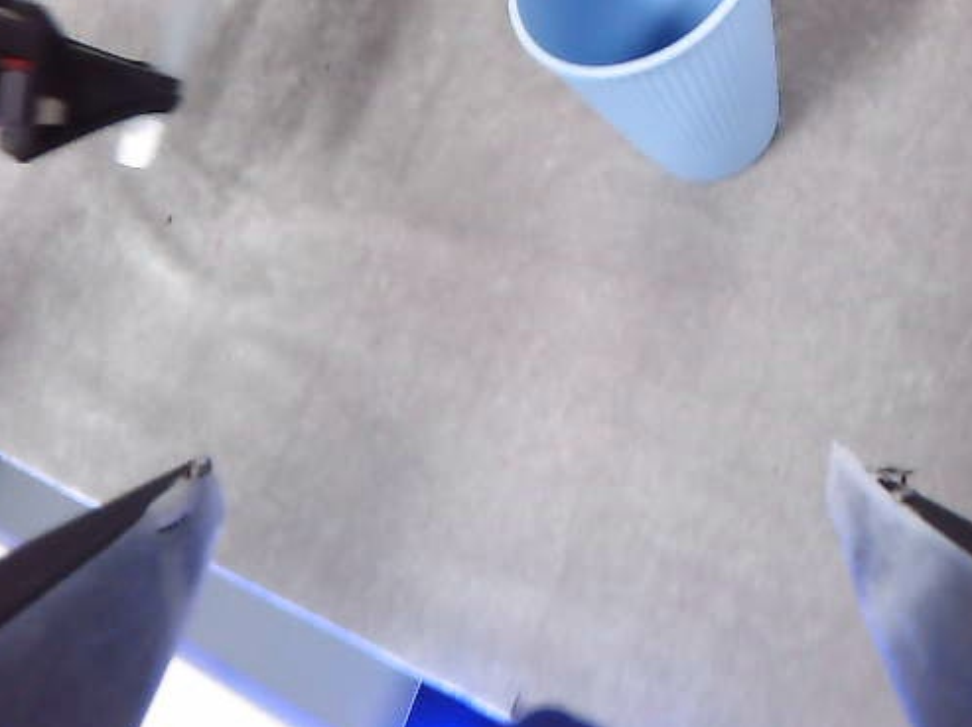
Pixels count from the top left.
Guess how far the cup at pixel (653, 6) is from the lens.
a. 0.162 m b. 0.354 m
b

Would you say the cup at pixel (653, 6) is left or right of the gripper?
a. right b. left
a

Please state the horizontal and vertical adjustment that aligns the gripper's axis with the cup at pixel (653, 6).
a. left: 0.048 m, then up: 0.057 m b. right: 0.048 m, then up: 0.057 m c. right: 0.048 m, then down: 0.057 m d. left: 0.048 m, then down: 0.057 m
b

